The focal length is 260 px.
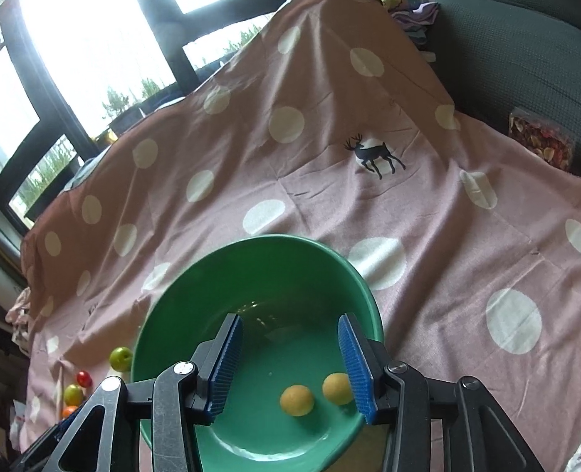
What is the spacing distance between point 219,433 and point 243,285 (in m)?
0.149

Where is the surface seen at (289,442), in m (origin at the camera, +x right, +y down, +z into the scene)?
(-0.001, 0.166, 0.159)

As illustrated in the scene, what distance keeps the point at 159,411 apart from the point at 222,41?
1.363m

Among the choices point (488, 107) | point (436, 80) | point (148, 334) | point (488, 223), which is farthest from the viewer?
point (436, 80)

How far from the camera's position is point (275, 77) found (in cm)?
43.6

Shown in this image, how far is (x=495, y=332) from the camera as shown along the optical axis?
0.536 feet

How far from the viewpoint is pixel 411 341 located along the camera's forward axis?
0.190 meters

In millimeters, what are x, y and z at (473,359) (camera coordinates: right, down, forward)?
(155, 100, 156)

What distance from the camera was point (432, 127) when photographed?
0.365m

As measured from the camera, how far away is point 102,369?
0.282 m

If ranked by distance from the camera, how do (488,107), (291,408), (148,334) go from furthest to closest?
(488,107) → (148,334) → (291,408)

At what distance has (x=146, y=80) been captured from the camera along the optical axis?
92.3cm

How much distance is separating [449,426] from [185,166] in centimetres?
54.8

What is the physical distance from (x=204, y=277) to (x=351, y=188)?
229 mm

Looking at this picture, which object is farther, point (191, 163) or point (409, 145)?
point (191, 163)

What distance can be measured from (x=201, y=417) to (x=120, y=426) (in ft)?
0.086

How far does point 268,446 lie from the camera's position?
0.160 meters

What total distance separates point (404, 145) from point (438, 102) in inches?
5.52

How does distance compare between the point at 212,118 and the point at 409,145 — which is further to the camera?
the point at 212,118

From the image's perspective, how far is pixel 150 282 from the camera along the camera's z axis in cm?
36.9

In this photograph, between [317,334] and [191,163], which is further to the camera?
[191,163]

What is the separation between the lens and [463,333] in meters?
0.176

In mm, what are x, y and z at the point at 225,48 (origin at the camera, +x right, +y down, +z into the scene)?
(-318, -921, 981)
